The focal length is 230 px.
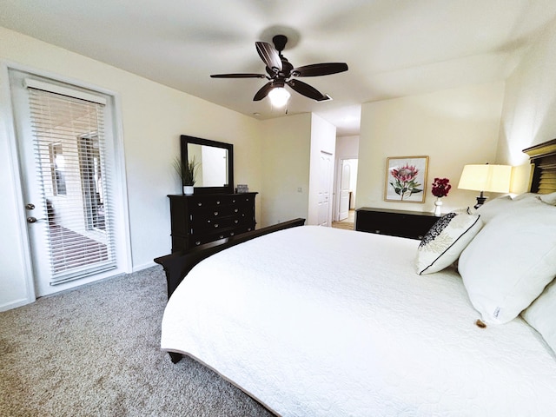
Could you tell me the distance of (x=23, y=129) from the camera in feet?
7.31

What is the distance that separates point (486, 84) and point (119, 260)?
5.31 meters

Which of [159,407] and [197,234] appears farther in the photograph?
[197,234]

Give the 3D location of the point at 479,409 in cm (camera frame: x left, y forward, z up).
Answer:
(-58, 65, -58)

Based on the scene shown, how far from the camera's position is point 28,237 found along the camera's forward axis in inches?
90.3

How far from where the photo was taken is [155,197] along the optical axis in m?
3.28

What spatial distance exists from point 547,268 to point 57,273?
3.81 metres

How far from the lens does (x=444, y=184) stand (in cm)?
305

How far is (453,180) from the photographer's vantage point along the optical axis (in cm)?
323

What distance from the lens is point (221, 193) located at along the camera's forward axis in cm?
400

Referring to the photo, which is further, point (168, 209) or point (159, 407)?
point (168, 209)

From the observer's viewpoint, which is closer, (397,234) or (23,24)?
(23,24)

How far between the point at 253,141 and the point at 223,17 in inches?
117

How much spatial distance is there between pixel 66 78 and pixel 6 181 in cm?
120

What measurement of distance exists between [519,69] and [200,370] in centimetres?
414

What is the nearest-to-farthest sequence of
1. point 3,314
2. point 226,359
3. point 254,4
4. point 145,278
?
point 226,359 < point 254,4 < point 3,314 < point 145,278

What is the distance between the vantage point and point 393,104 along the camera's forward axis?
3.55 metres

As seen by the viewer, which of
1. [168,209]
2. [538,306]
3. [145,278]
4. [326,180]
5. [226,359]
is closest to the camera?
[538,306]

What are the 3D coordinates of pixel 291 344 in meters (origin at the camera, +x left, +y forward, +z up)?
(-0.06, 0.98, -0.59)

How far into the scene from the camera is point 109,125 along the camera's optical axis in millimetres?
2811

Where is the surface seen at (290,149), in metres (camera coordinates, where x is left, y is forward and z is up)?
(-0.26, 4.64, 1.20)

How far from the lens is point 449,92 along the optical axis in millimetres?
3143

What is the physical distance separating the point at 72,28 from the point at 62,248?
2.20 metres
